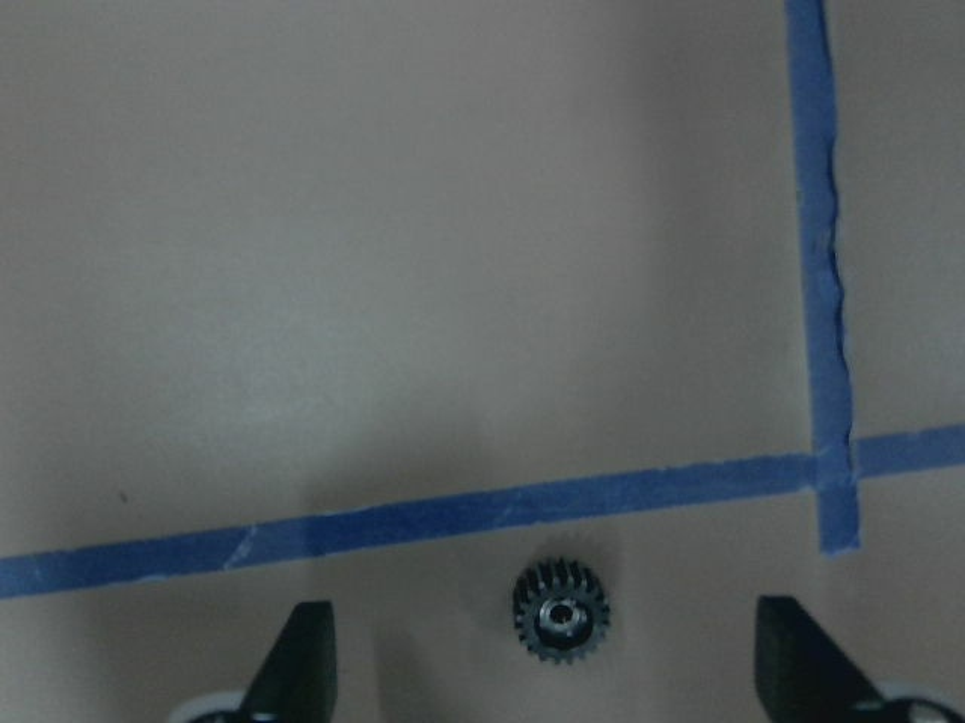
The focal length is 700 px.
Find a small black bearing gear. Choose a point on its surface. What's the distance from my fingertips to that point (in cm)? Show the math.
Where the fingertips would meet: pixel (540, 614), depth: about 16.0 cm
Small black bearing gear: pixel (561, 609), depth: about 16.4 cm
Ahead = object depth - fingertip depth = 16.4 - 16.0 = 0.4 cm
Right of the fingertips: about 0.5 cm
Down from the fingertips: about 0.0 cm
Total distance = sqrt(ahead^2 + right^2 + down^2) = sqrt(0.4^2 + 0.5^2 + 0.0^2) = 0.6 cm
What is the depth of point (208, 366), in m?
0.157
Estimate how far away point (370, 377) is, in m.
0.158
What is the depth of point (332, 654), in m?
0.144
